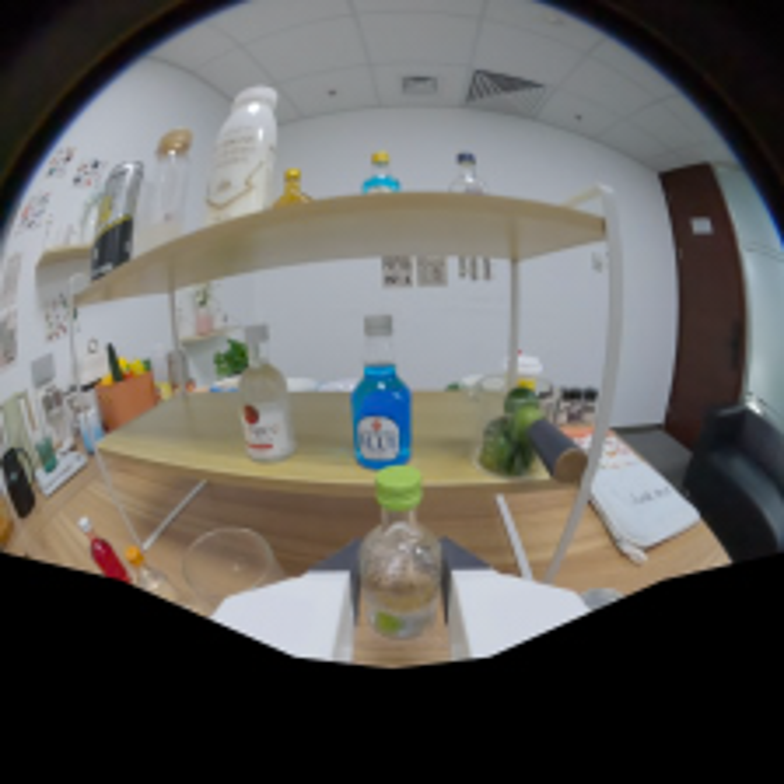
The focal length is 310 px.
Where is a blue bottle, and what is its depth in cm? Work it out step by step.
Position in the image: (379, 400)
Edges: (355, 392), (407, 392)
Apparent size = 407 - 355 = 52 px
Real size ≈ 3.3 cm
Depth = focal length · real size / apparent size = 310 · 3.3 / 52 = 19.7 cm
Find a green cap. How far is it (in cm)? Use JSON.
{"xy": [397, 488], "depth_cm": 9.8}
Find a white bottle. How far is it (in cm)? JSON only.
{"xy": [243, 159], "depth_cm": 14.1}
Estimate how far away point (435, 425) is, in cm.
27.2
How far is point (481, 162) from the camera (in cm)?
157.2
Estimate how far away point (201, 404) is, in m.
0.341
